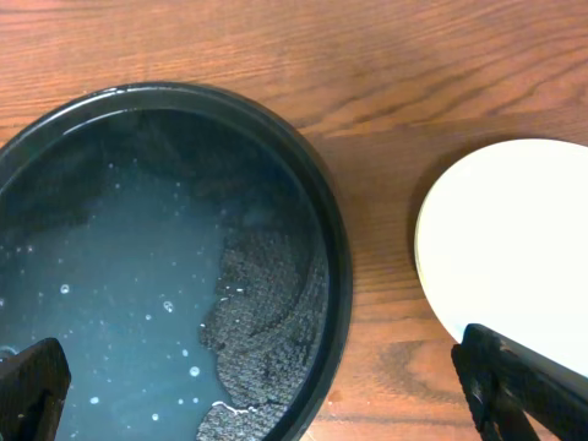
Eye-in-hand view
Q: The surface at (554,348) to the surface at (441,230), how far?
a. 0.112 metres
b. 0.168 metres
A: a
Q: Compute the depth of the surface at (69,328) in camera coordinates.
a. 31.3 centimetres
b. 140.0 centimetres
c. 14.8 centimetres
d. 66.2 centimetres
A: a
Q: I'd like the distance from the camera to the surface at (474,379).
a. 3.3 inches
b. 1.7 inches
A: a
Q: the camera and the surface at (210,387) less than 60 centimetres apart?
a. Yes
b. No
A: a
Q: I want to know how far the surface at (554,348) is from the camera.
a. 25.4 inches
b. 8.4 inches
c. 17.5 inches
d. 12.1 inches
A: d
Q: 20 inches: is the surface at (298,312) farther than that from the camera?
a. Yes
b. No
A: b
